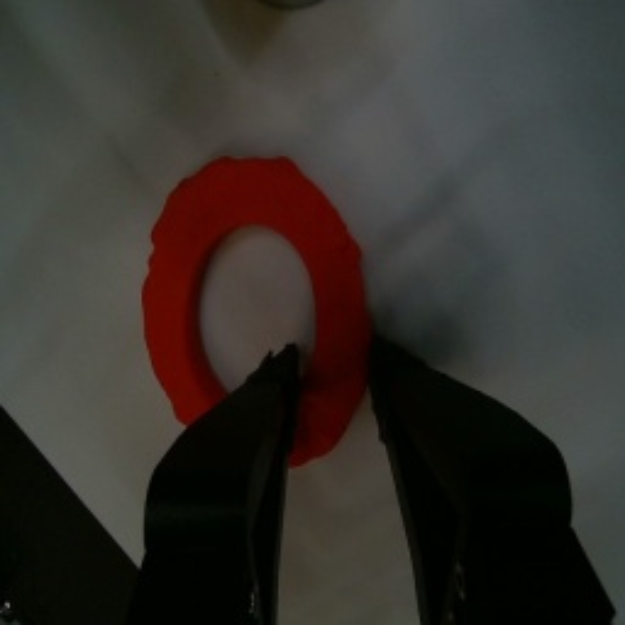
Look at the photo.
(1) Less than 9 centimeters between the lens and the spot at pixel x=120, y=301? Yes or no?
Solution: no
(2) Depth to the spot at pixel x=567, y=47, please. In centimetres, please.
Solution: approximately 11.3 centimeters
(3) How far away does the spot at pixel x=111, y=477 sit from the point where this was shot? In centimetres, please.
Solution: approximately 18.0 centimeters
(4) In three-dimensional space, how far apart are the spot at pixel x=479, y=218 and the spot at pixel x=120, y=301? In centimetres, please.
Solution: approximately 13.9 centimeters
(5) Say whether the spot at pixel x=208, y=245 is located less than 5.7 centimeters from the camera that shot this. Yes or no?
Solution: no
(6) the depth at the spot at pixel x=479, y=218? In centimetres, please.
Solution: approximately 12.9 centimeters
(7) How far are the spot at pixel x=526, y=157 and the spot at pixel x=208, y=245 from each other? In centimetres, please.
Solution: approximately 10.9 centimeters
